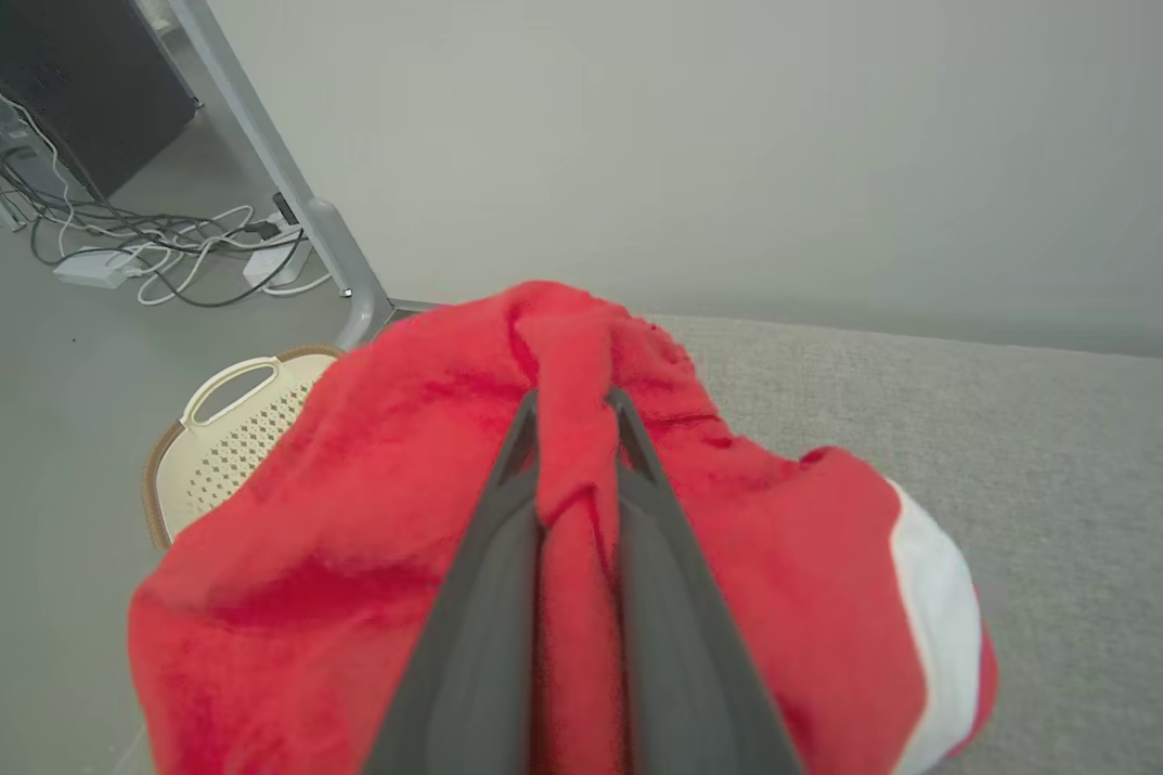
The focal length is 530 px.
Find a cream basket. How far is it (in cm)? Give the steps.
Pixel: (207, 456)
Edges: (147, 526), (289, 351)
Apparent size = √((289 - 147)² + (526 - 351)²) = 225 px
Actual size ≈ 23.1 cm
Distance = focal length · actual size / apparent size = 530 · 23.1 / 225 = 54.4 cm
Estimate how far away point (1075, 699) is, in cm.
13.5
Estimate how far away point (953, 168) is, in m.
0.411
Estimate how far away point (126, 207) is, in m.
1.292
